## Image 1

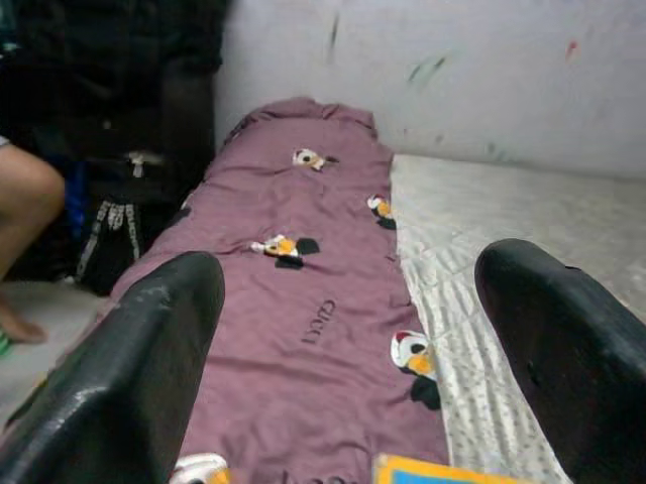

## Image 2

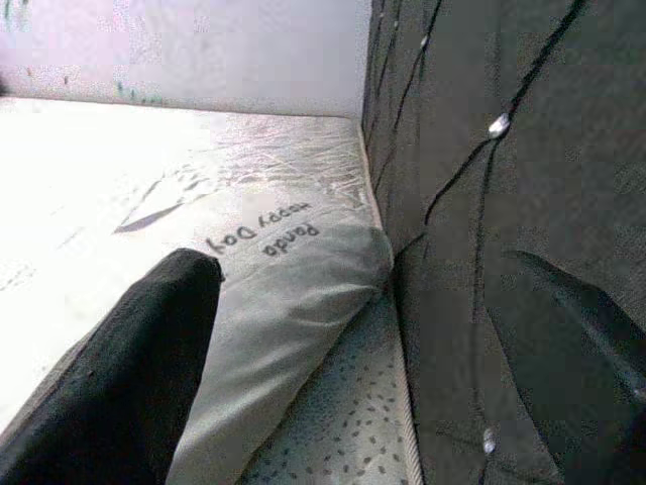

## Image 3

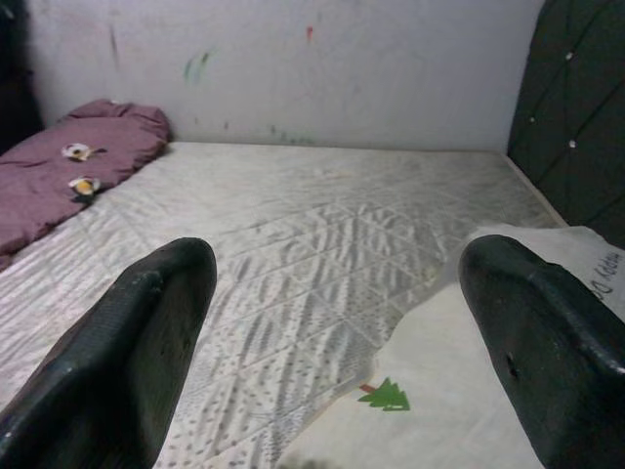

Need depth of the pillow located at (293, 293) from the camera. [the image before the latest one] 429 millimetres
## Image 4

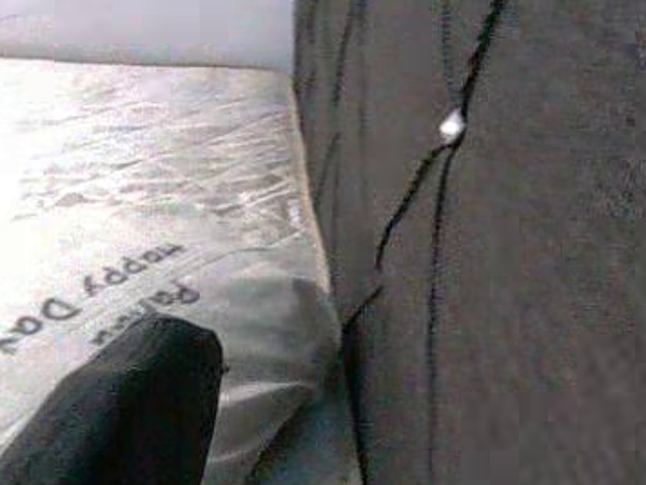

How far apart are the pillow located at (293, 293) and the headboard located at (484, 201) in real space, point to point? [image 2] 213 millimetres
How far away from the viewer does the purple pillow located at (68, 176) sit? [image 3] 1155 millimetres
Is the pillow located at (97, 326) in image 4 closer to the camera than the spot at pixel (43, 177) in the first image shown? yes
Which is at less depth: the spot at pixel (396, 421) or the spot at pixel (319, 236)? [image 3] the spot at pixel (396, 421)
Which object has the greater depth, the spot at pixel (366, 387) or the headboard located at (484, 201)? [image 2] the spot at pixel (366, 387)
